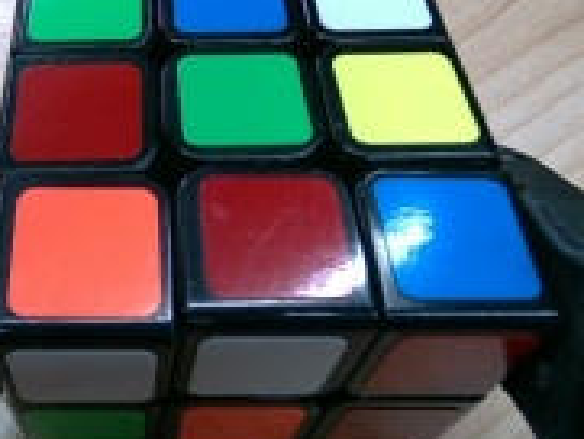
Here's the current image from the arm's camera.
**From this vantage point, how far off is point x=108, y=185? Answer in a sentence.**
It's about 69mm away.

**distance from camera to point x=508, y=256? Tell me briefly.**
Depth: 73mm.

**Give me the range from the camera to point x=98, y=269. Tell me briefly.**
Somewhere near 64mm.

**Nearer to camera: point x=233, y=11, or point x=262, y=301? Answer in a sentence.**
Point x=262, y=301 is in front.

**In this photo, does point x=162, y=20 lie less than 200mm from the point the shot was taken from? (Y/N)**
Y

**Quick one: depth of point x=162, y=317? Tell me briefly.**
Estimated at 62mm.

